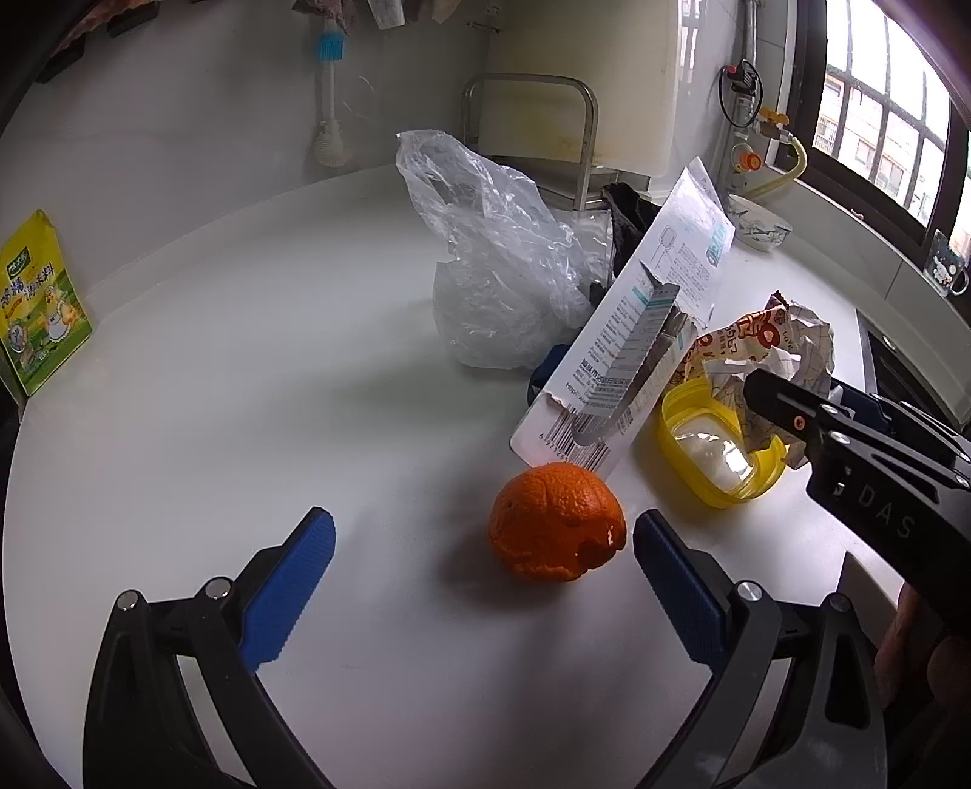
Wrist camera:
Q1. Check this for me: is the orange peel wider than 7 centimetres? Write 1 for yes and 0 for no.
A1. 0

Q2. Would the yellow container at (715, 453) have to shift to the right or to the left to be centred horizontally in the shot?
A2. left

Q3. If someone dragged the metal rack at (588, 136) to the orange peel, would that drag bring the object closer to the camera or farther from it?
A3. closer

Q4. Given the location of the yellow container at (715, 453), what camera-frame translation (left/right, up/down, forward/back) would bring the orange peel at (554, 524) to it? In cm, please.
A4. right by 10.2 centimetres; up by 1.0 centimetres; forward by 6.4 centimetres

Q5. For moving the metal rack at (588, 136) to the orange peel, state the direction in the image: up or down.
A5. down

